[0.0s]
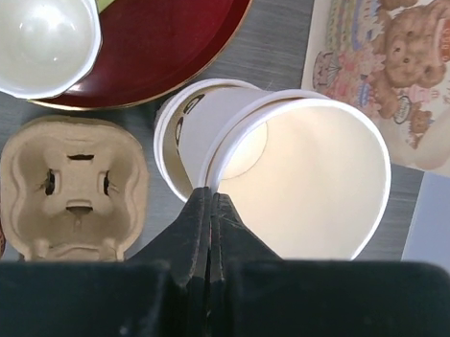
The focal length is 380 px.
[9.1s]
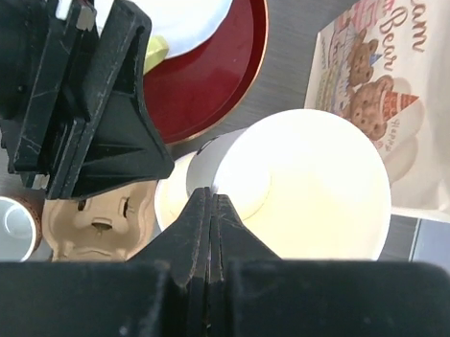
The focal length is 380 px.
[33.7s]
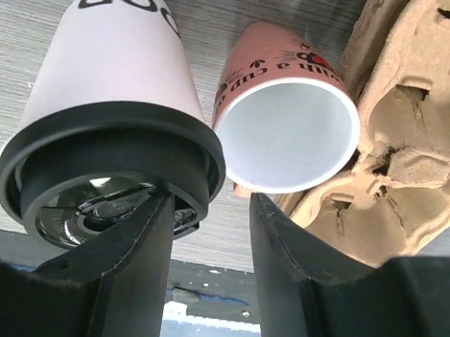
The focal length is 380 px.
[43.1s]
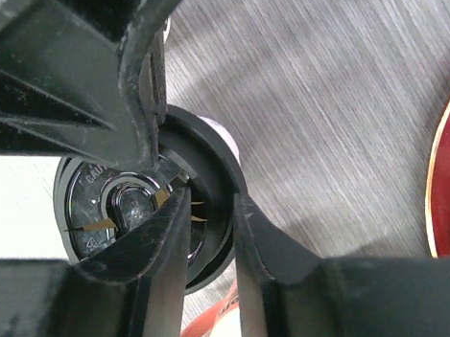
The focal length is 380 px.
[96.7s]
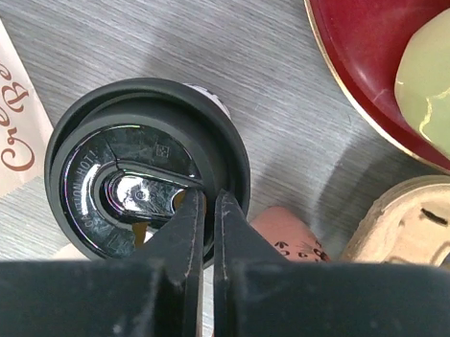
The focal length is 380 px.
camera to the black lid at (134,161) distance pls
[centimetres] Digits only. 14.5
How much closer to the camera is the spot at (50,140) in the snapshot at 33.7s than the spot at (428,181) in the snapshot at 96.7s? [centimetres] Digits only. 8.9
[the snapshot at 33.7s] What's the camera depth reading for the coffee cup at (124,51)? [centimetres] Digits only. 14.9
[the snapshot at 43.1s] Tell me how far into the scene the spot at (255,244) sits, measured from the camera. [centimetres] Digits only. 9.1
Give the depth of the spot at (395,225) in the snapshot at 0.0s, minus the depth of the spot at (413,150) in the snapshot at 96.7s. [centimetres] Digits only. 25.6
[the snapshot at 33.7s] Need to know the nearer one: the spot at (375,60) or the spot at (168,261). spot at (168,261)
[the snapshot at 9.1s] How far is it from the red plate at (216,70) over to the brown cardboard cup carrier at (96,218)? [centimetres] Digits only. 21.9
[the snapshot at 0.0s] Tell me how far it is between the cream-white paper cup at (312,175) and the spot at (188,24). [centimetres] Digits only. 21.0
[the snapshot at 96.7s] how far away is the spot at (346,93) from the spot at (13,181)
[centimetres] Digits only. 20.1
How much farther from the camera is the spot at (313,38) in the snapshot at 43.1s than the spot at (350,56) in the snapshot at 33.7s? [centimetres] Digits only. 5.6
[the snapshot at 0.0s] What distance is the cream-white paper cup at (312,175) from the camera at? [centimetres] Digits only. 20.1
